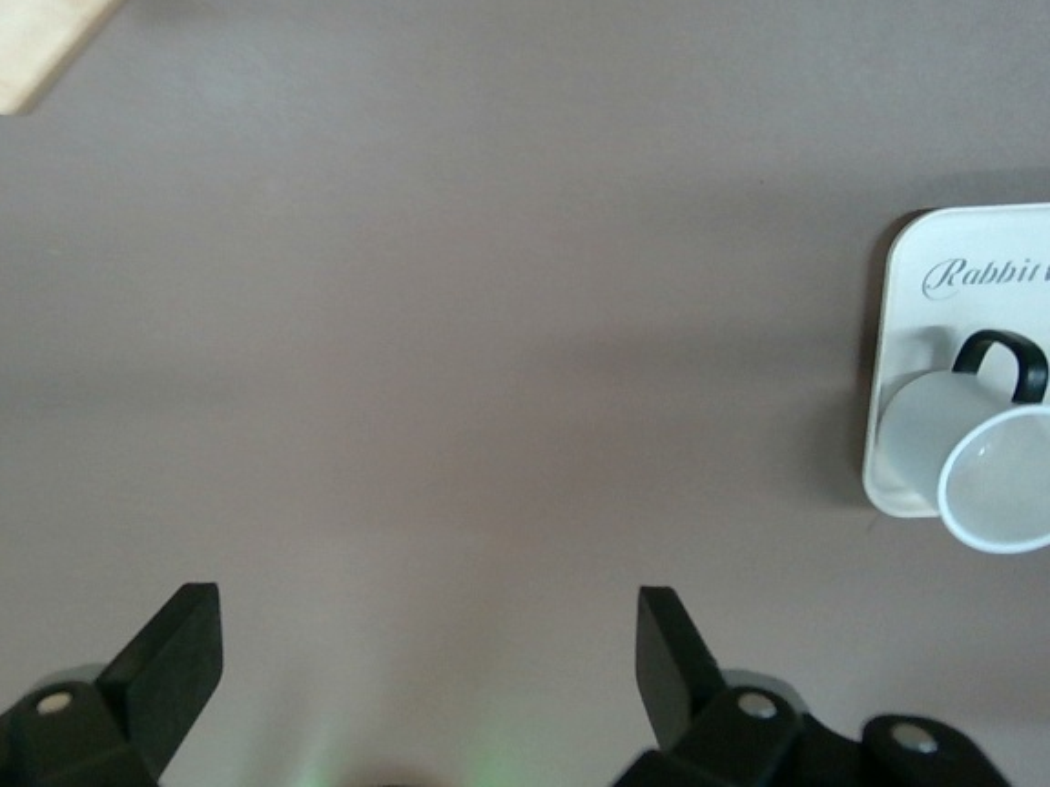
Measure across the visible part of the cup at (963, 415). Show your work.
Actual size ≈ 12.7 cm
Edges: (963, 345), (963, 541)
Size in pixels = 541 - 345 = 196 px
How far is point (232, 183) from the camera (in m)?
0.471
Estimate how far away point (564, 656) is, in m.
0.572
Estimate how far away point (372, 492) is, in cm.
53.5
